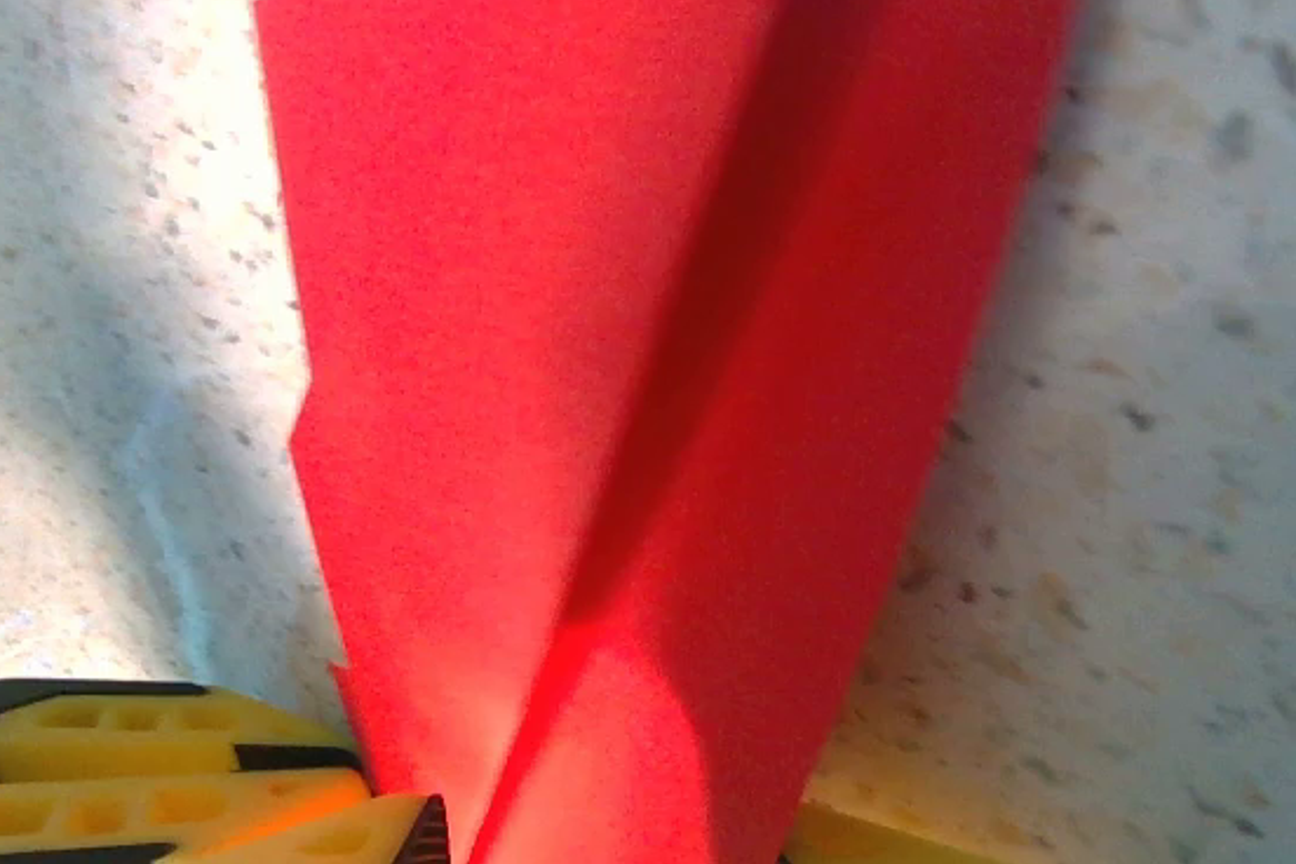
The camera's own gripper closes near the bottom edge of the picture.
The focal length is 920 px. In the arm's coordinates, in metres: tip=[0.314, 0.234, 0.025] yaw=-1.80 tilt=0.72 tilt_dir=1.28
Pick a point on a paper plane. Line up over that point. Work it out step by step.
Paper plane: pixel (639, 395)
Where the gripper would land: (640, 791)
Gap right in the picture ≈ -0.002 m
Gap up in the picture ≈ 0.044 m
Picture right, in the arm's axes = (cos(yaw), sin(yaw)) = (cos(-1.80), sin(-1.80)) = (-0.227, -0.974)
Picture up, in the arm's axes = (-sin(yaw), cos(yaw)) = (0.974, -0.227)
Move = gap right × picture right + gap up × picture up = -0.002 × (-0.227, -0.974) + 0.044 × (0.974, -0.227) = (0.043, -0.008) m
New position = tip + move = (0.314, 0.234) + (0.043, -0.008) = (0.357, 0.226) m
Length of the move = √(0.043² + (-0.008)²) = 0.044 m
Already lined up (within 0.02 m)? 0.044 ≥ 0.02, so no
